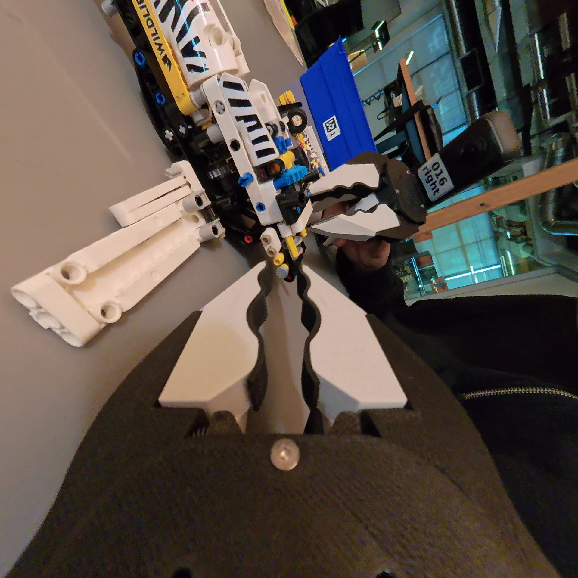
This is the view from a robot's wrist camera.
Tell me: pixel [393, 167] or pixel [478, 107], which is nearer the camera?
pixel [393, 167]

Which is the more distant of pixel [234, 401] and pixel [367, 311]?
pixel [367, 311]

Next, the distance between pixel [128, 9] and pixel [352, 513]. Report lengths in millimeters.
200 millimetres

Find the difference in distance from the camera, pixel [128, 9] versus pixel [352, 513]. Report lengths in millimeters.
69 millimetres

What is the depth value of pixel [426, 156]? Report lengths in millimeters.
1532 millimetres

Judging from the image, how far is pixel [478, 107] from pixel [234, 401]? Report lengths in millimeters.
6823 millimetres

